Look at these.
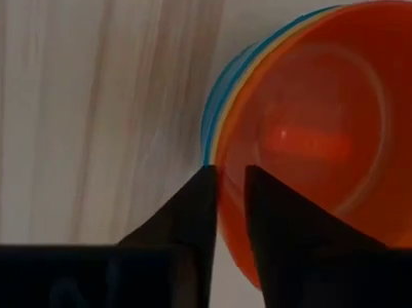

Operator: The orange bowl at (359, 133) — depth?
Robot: 15.6 cm
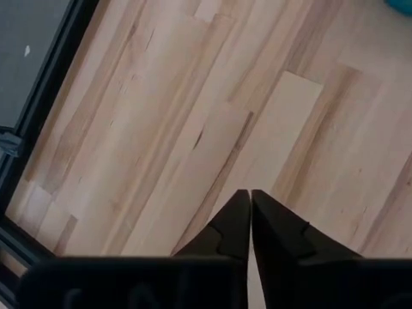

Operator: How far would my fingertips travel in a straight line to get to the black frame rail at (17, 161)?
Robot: 36.8 cm
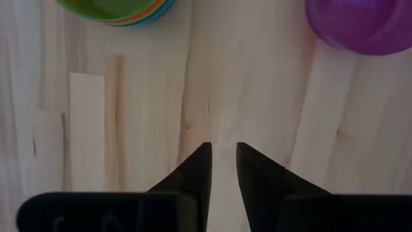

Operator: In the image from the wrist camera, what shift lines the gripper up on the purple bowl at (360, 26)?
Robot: right 14.9 cm / up 7.2 cm
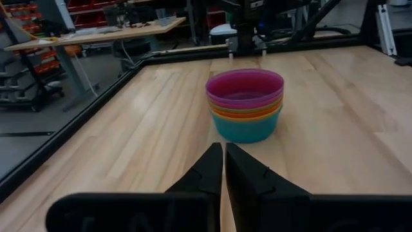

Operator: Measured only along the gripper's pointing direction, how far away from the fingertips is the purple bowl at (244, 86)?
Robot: 27.4 cm
